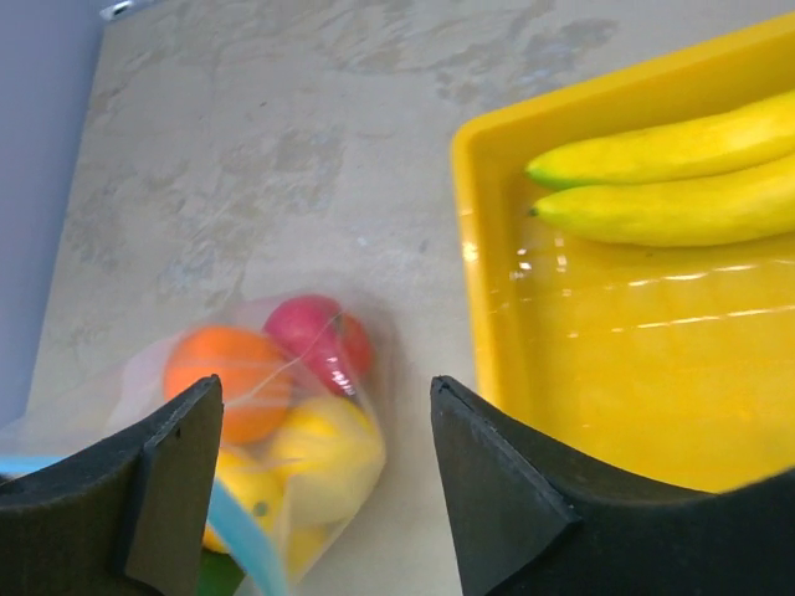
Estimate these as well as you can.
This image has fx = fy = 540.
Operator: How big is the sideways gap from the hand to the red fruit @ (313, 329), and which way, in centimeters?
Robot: Left by 1.0 centimeters
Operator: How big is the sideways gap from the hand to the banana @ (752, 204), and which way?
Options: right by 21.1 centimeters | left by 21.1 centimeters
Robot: right by 21.1 centimeters
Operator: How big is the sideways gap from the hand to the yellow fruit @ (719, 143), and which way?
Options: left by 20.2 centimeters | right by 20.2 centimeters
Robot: right by 20.2 centimeters
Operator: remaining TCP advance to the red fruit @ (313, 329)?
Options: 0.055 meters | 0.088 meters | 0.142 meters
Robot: 0.142 meters
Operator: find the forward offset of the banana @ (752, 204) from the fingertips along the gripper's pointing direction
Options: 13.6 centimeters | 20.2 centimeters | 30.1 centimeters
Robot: 13.6 centimeters
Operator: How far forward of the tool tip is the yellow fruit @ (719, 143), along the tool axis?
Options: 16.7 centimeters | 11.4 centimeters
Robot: 16.7 centimeters
